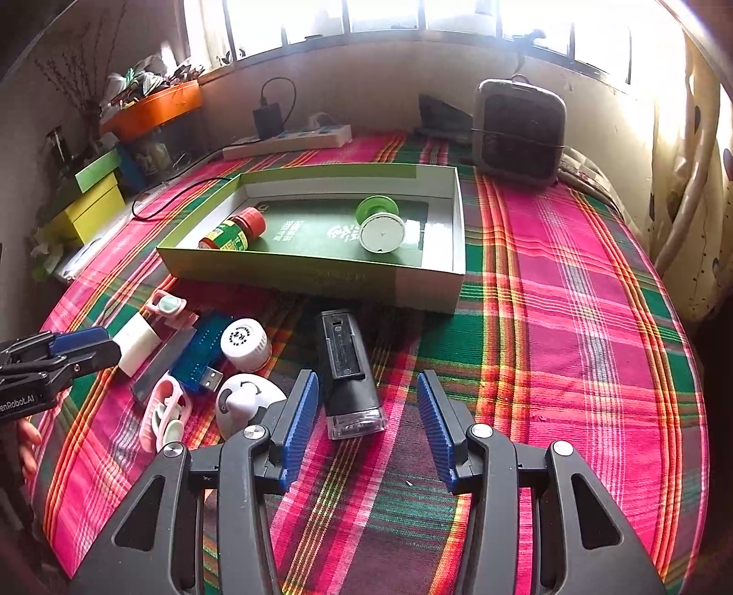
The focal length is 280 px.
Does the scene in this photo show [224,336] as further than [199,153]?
No

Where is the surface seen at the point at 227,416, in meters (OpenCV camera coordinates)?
(-0.066, 0.053, 0.117)

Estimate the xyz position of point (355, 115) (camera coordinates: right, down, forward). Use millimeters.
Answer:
(-18, -376, 461)

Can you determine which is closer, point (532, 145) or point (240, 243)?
point (240, 243)

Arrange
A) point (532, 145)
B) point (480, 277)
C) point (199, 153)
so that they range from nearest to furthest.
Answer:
point (480, 277), point (532, 145), point (199, 153)

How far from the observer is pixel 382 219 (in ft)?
0.61

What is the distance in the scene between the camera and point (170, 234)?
203 mm

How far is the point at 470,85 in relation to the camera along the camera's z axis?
35.7cm

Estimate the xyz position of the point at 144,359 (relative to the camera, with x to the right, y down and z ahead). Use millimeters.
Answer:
(-162, 39, 158)

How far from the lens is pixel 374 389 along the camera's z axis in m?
0.12

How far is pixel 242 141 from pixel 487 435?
61.8cm

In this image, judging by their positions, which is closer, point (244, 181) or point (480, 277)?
point (480, 277)

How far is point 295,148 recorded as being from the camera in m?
0.43

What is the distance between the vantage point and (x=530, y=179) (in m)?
0.28

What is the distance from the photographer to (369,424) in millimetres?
113

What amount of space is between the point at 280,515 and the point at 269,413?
6.1 cm

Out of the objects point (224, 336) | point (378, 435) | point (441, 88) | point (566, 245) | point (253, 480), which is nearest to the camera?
point (253, 480)

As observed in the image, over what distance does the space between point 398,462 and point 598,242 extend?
0.940ft

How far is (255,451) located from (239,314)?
133 millimetres

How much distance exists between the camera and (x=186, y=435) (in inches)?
4.94

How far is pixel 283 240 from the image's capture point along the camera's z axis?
23.3cm

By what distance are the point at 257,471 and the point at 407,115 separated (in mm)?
563
